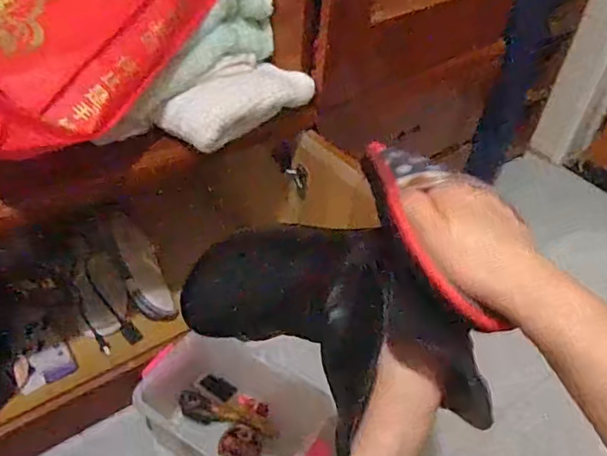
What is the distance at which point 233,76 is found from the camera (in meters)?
0.734

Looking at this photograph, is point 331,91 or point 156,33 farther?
point 331,91

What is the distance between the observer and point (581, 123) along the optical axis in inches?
60.60

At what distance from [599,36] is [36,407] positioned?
1.527 metres

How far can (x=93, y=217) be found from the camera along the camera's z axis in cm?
94.9

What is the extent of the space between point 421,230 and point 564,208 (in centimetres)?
144.8

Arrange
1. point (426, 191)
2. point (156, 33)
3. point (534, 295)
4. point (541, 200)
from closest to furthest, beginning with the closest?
point (534, 295) < point (426, 191) < point (156, 33) < point (541, 200)

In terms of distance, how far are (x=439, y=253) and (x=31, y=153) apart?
42.9 cm

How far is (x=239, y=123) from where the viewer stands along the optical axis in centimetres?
70.8

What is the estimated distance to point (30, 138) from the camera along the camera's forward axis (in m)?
0.542

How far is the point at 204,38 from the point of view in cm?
70.6

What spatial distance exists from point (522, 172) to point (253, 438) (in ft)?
3.773

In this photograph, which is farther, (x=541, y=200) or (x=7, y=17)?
(x=541, y=200)

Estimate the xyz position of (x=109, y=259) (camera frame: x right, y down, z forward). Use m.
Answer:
(-0.341, 0.055, 0.962)

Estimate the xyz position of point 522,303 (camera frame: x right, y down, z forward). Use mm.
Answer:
(124, 42, 312)

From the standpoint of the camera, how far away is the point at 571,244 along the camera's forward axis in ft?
5.326

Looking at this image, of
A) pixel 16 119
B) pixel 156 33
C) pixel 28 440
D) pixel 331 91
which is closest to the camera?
pixel 16 119

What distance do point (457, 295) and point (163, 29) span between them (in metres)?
0.479

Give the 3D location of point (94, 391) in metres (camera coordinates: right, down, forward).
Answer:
(-0.365, 0.284, 0.954)

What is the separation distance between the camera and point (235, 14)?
0.735 meters

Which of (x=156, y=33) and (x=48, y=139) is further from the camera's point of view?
(x=156, y=33)

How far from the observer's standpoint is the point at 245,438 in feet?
3.056

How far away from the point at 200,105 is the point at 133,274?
1.330 ft
